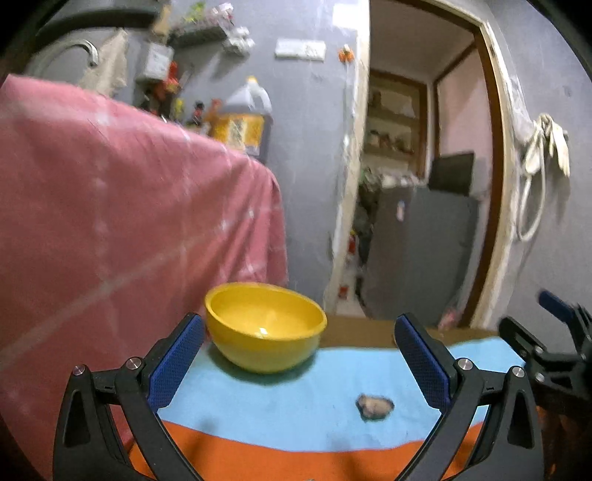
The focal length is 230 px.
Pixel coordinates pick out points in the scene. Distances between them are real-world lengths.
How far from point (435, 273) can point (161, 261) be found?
1243mm

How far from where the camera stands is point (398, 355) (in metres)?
0.26

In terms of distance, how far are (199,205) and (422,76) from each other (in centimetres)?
242.8

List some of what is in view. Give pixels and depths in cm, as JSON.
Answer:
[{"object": "bench", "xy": [296, 400], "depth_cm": 18.6}, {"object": "yellow bowl", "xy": [265, 326], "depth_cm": 29.1}, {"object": "small brownish crumpled scrap", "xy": [374, 406], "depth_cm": 17.0}]

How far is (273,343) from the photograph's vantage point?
0.18 metres

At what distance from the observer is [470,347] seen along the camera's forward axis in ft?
0.82

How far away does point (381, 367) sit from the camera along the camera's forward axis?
0.24 m

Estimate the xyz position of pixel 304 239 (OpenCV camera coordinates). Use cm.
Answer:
(2.2, -2.8, 70.0)

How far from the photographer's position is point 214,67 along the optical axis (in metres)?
0.60

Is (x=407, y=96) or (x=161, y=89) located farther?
(x=407, y=96)

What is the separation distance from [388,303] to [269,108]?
106.2cm

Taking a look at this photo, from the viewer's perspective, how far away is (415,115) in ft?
5.45

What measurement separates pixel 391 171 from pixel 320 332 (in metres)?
2.01

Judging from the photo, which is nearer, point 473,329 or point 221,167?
point 221,167

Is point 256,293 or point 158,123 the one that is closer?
point 158,123

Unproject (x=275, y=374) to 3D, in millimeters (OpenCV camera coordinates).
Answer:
(-23, 136, 219)

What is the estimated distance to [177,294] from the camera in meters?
0.20

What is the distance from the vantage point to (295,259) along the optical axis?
2.339 feet
